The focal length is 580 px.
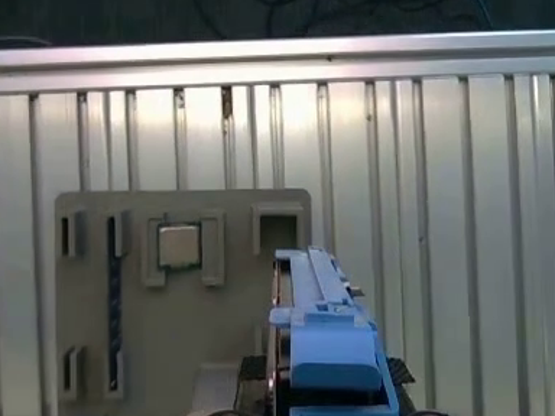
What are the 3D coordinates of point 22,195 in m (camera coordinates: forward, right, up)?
(0.473, -0.210, 0.010)

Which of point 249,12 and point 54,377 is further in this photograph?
point 249,12

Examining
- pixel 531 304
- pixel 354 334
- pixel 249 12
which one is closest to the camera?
pixel 354 334

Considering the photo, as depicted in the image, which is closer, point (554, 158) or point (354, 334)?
point (354, 334)

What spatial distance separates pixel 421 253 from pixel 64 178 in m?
0.305

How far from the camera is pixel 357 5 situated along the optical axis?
1309 millimetres

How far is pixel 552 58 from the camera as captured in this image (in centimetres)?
47.6

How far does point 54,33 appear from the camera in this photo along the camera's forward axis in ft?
4.236

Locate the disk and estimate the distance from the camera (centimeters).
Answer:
(323, 379), 11.9 centimeters

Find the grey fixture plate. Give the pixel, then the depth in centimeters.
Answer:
(182, 299), 47.4 centimeters

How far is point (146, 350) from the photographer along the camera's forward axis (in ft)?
1.565

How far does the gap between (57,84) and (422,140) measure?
0.310m

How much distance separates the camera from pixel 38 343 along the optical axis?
0.480m

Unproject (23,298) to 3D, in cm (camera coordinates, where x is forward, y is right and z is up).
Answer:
(47.8, -20.9, -7.4)

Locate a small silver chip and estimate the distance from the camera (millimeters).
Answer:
[179,244], 459 millimeters

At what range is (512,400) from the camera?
493 millimetres

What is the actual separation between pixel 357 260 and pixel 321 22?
95.4 cm

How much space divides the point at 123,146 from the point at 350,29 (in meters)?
0.964

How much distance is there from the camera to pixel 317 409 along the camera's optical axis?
0.117 metres

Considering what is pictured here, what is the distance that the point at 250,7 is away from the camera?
51.25 inches
